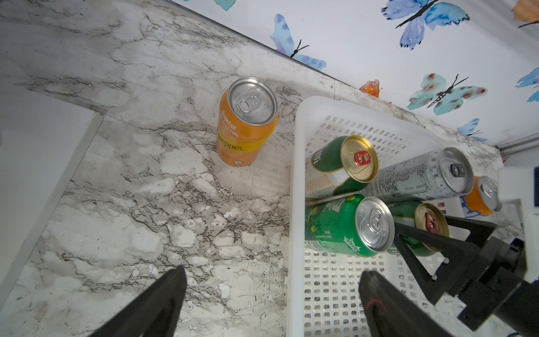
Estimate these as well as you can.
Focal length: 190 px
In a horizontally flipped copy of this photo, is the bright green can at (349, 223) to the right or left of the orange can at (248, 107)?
Left.
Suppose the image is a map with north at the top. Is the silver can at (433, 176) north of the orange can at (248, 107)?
No.
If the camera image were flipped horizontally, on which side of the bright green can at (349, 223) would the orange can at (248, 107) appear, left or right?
Right.
